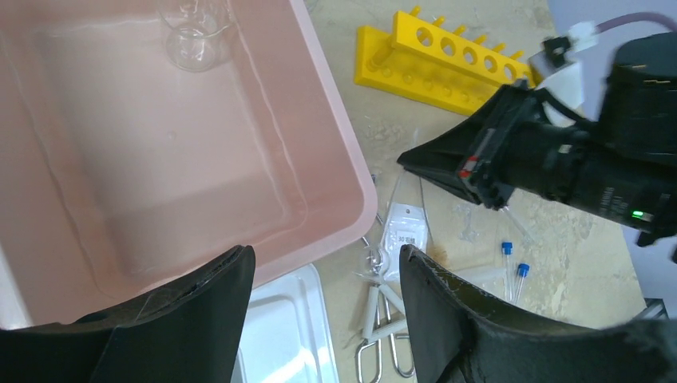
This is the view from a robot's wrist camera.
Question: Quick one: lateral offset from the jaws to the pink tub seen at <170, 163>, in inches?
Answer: About 6.2 inches left.

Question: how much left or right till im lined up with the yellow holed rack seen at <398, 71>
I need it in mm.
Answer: For the yellow holed rack seen at <398, 71>: 79 millimeters right.

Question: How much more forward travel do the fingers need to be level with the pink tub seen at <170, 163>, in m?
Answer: Around 0.159 meters forward.

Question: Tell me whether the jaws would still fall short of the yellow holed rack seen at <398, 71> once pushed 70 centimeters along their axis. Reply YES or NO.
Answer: NO

